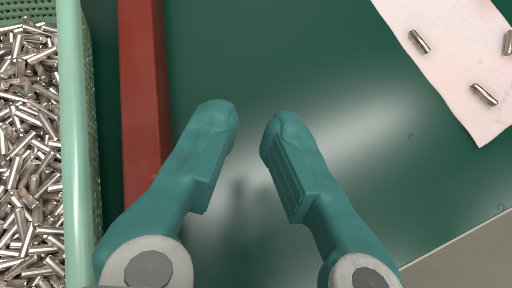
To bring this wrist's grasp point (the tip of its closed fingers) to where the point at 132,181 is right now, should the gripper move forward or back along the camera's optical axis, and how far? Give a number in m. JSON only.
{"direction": "forward", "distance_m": 0.070}

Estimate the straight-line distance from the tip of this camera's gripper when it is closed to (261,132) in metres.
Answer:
0.121

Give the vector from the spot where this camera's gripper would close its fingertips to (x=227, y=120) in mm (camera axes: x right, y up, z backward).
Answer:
(-7, 2, 17)

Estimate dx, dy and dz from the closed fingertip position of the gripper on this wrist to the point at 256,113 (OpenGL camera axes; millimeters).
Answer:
(3, 19, -124)

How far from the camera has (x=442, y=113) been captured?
0.251 m

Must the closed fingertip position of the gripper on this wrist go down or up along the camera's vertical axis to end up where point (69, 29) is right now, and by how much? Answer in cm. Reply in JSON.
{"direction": "up", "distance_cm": 6.0}

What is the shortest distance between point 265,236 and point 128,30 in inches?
7.12

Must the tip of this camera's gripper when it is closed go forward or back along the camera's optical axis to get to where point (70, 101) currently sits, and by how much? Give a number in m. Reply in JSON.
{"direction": "forward", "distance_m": 0.041}

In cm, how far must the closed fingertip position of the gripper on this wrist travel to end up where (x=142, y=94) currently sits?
11.6

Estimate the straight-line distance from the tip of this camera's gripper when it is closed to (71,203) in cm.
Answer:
10.1

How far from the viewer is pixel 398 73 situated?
258mm

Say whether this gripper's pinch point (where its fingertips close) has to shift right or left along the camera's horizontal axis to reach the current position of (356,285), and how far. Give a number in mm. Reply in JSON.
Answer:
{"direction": "right", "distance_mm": 26}

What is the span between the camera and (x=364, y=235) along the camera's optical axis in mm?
84

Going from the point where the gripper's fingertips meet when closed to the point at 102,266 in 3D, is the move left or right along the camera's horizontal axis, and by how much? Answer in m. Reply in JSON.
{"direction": "left", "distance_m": 0.029}

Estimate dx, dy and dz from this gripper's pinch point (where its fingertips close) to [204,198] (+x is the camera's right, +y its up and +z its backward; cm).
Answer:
(-1.2, -2.2, 3.4)

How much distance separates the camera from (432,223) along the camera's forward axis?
0.754 ft

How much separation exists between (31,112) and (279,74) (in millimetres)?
193

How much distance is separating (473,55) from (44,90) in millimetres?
353

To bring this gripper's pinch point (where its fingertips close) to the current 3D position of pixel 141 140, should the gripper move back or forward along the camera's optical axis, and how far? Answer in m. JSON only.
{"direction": "forward", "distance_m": 0.077}

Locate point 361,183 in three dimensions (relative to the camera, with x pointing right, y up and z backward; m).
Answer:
(0.082, -0.031, -0.236)
